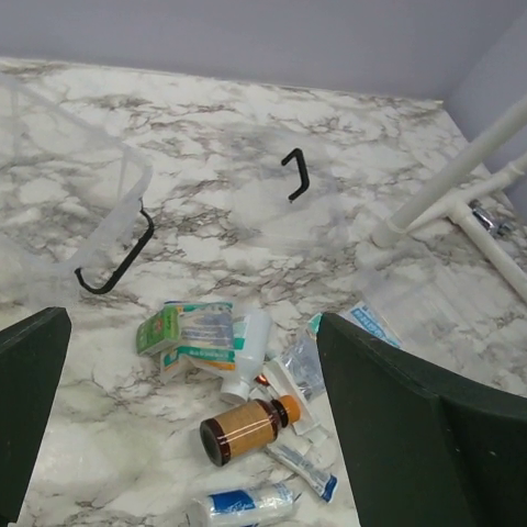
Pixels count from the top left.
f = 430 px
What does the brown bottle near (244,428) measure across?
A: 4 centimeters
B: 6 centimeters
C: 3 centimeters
A
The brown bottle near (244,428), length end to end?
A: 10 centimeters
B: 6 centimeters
A
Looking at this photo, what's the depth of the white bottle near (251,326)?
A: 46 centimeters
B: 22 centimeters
A
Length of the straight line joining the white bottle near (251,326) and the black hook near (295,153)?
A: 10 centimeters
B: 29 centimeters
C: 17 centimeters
B
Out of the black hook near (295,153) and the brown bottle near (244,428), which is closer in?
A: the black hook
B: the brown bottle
B
